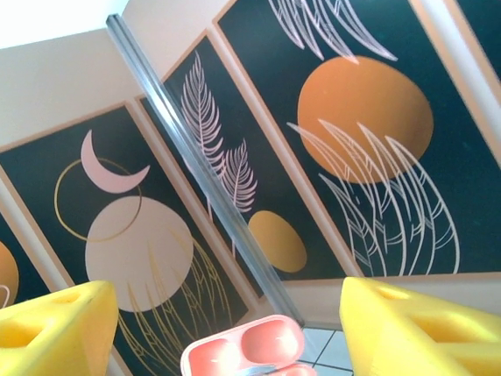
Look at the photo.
- required lateral move for the salmon-pink charging case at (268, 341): right
- the salmon-pink charging case vertical alignment error from the tool axis, hand camera: down by 3 inches
- depth at the salmon-pink charging case: 6 inches
